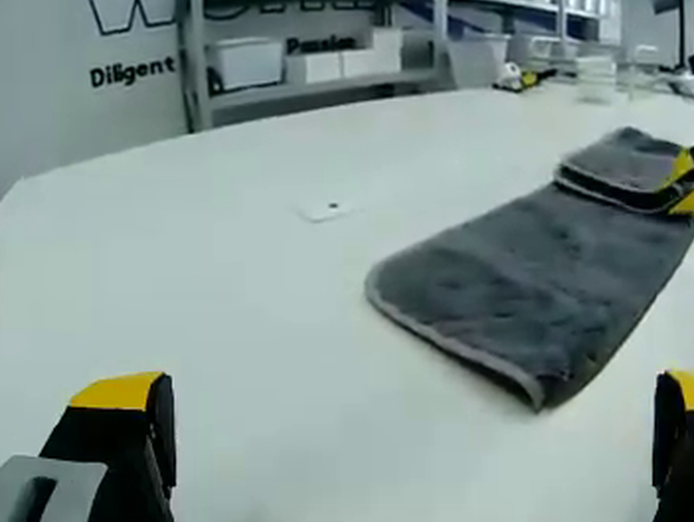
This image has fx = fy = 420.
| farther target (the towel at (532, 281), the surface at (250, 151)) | The surface at (250, 151) |
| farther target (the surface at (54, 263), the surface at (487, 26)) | The surface at (487, 26) |
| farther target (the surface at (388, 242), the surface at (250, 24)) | The surface at (250, 24) |
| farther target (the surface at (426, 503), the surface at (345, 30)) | The surface at (345, 30) |
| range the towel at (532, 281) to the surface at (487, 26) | 3.860 m |
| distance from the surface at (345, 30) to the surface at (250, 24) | 0.715 m |
